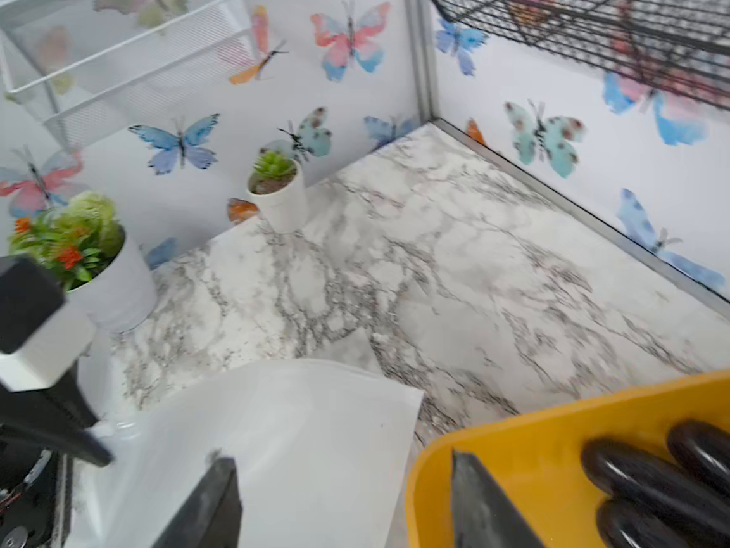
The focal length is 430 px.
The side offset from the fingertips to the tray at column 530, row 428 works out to 161 millimeters to the right.
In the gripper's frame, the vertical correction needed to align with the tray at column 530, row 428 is 198 millimeters down.
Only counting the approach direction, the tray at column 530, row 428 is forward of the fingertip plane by 189 millimeters.
